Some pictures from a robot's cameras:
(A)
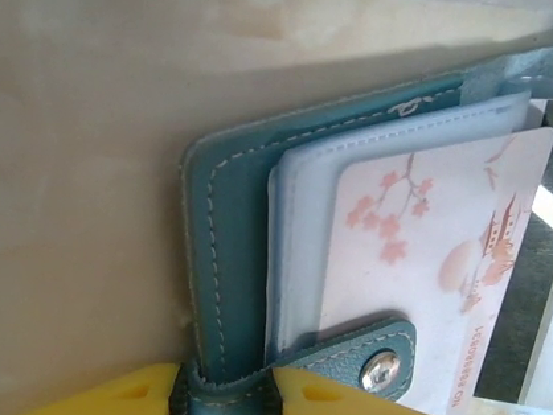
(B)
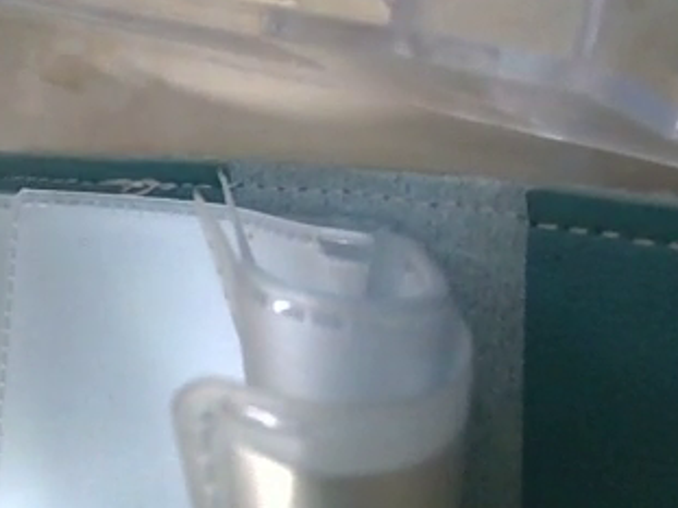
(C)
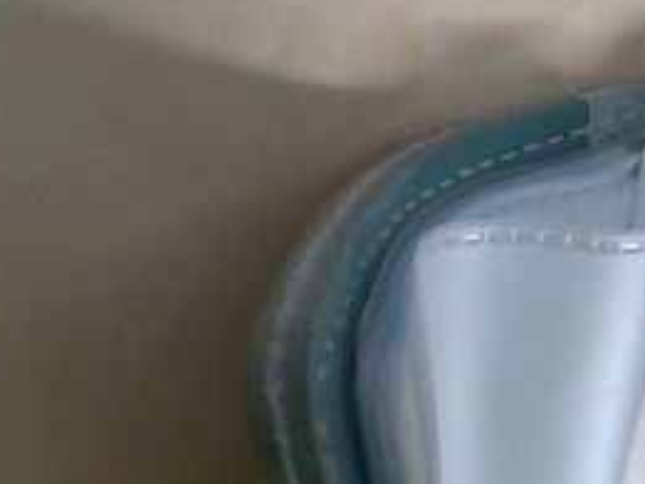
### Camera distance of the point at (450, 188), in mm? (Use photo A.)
100mm

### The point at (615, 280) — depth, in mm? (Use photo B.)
69mm

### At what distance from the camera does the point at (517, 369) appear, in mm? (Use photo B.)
74mm

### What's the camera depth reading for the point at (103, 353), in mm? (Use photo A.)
86mm

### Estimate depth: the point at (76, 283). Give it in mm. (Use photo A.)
77mm

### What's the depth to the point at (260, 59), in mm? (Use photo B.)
101mm

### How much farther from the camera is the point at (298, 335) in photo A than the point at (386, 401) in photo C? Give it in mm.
22mm

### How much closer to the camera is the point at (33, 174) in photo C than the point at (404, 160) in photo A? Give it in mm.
23mm

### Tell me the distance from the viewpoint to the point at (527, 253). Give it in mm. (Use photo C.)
80mm

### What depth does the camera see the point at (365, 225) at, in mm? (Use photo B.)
85mm

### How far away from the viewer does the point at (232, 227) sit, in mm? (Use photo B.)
90mm

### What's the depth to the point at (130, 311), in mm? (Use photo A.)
85mm

